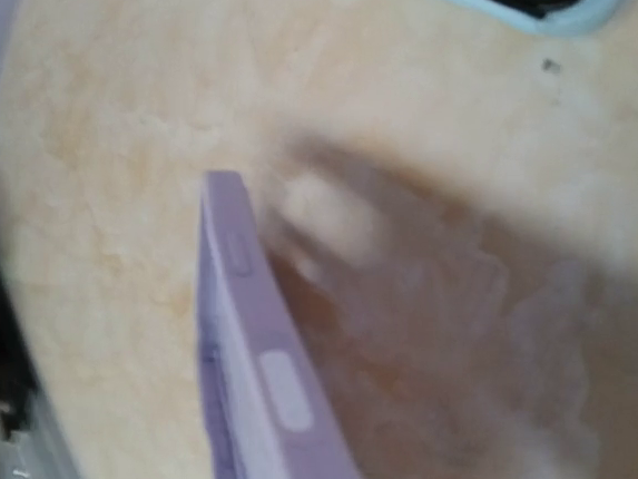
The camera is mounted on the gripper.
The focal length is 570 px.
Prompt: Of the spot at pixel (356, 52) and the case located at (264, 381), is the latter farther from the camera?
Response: no

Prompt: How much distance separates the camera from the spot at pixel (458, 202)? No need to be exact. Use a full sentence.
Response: The estimated depth of the spot at pixel (458, 202) from the camera is 14 centimetres.

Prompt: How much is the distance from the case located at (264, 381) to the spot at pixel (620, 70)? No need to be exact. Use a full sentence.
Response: Taking depth into account, the case located at (264, 381) and the spot at pixel (620, 70) are 10 centimetres apart.

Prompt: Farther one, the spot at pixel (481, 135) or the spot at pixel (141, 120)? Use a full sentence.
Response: Checking the spot at pixel (481, 135) against the spot at pixel (141, 120), the farther from the camera turns out to be the spot at pixel (141, 120).

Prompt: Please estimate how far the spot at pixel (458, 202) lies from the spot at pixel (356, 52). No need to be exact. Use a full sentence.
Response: Measured point to point, the spot at pixel (458, 202) and the spot at pixel (356, 52) are 6 centimetres apart.

